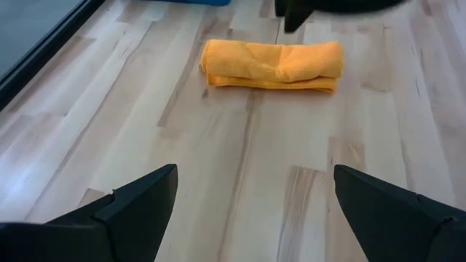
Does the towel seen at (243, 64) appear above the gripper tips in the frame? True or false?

True.

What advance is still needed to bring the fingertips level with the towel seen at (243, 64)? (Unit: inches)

Roughly 9.4 in.

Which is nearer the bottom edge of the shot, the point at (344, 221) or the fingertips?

The point at (344, 221).

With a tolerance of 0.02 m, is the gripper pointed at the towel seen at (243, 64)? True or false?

False

